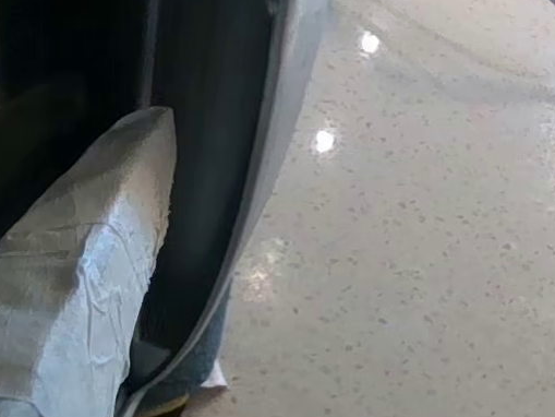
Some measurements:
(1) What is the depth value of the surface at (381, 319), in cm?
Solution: Depth: 32 cm.
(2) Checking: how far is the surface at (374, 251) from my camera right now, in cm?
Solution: It's 35 cm away.
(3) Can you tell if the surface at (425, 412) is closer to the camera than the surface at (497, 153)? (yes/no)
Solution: Yes.
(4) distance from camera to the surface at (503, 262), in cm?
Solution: Its depth is about 36 cm.
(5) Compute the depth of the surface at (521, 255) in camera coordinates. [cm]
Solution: I'd say 37 cm.
